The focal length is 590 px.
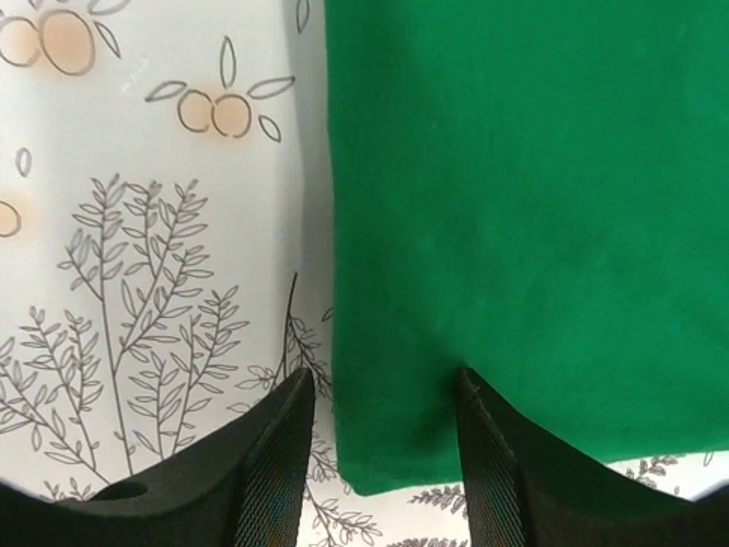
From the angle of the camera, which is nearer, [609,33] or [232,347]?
[609,33]

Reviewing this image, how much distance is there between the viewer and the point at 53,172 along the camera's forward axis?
0.455ft

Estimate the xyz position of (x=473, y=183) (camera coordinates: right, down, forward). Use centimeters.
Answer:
(2.7, -2.2, 14.4)

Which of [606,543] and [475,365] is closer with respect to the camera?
[606,543]

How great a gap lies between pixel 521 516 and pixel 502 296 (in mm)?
88

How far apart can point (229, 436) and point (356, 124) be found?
0.075m

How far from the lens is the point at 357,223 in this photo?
14.5 centimetres

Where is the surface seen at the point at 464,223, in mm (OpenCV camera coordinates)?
(25, -12, 147)

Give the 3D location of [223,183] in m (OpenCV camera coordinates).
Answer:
(-0.033, -0.021, 0.143)

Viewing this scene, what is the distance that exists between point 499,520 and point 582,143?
0.095 metres

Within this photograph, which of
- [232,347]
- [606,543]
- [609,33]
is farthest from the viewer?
[232,347]

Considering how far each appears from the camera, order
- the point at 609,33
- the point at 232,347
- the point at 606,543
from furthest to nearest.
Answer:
the point at 232,347
the point at 609,33
the point at 606,543

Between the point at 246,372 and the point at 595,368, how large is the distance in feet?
0.316

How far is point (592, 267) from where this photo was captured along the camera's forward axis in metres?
0.153

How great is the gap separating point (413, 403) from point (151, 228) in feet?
0.266

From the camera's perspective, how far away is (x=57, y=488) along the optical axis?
162 mm

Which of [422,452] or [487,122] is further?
[422,452]

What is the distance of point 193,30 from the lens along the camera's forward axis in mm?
133

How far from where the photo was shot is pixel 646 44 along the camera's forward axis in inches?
5.36

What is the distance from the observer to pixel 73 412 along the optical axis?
0.156 m

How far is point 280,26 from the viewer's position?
0.135 m

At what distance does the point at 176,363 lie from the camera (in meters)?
0.155

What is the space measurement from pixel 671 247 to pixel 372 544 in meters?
0.123
